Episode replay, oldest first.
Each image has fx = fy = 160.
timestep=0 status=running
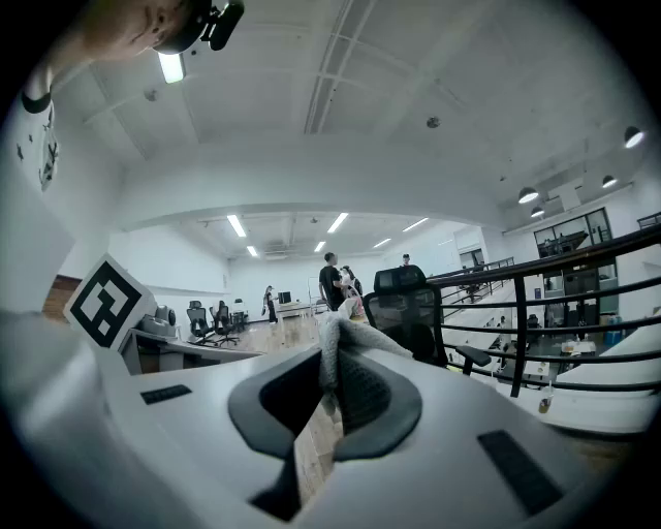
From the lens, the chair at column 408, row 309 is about 3.1 feet away.
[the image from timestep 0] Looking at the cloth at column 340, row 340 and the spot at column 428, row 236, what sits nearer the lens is the cloth at column 340, row 340.
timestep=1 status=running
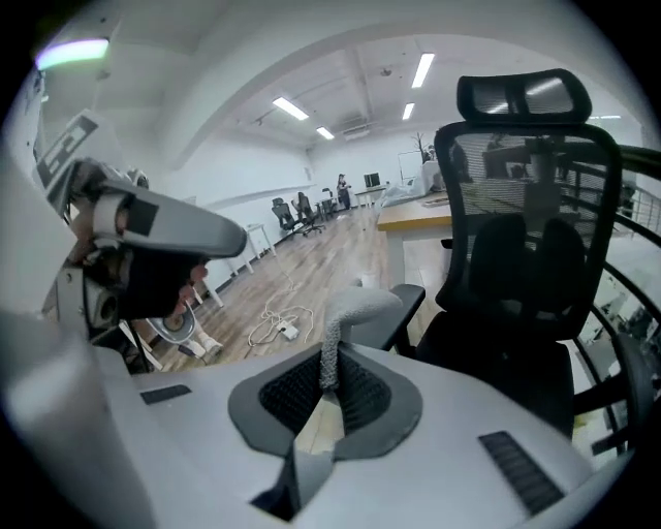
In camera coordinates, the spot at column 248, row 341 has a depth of 3.9 feet.
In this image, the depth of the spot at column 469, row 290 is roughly 1.1 feet.
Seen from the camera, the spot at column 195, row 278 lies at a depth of 0.3 feet.
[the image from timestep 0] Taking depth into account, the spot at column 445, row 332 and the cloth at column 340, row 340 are 11.3 feet apart.
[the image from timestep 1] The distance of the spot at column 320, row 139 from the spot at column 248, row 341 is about 21.4 feet.
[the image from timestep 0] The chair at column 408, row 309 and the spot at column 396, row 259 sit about 16.1 feet from each other.
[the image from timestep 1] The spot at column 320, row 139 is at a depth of 16.0 feet.
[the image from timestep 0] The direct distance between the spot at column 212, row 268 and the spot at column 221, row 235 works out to 3.9 feet.
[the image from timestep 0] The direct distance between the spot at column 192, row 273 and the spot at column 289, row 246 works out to 10.3 feet.
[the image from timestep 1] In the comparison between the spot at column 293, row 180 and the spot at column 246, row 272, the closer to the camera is the spot at column 246, row 272.
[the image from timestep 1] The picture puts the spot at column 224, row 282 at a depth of 8.3 feet.
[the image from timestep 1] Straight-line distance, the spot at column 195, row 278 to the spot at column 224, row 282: 10.1 feet.
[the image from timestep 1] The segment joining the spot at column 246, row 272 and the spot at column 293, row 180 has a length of 11.3 feet.
